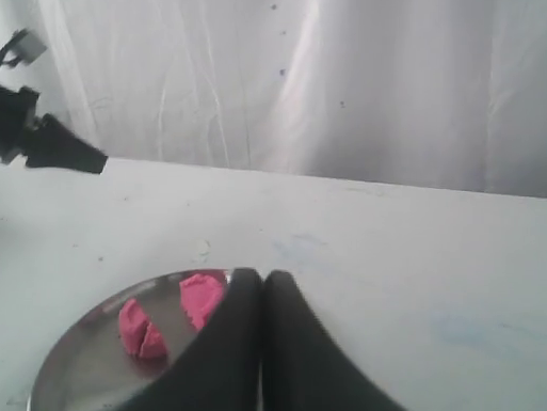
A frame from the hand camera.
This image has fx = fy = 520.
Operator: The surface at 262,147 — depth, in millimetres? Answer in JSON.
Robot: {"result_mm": 874}
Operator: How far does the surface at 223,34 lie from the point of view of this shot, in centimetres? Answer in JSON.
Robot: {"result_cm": 79.7}
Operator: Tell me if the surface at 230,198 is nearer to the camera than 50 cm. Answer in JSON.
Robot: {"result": false}
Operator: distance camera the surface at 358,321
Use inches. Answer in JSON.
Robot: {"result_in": 19.6}
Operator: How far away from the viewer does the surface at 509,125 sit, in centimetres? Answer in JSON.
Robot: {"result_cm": 68.4}
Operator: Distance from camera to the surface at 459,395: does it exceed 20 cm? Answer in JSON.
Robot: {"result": true}
